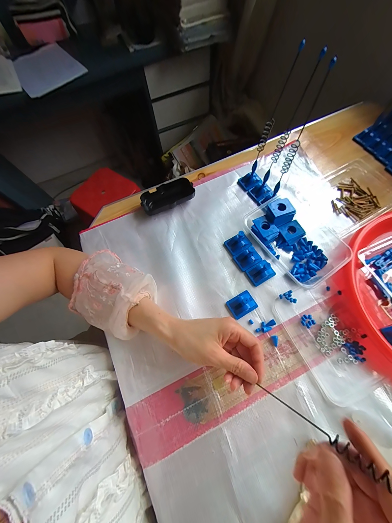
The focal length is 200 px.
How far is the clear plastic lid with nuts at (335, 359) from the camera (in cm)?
31.4
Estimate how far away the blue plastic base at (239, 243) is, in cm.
36.8
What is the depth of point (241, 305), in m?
0.33
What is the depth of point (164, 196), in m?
0.41
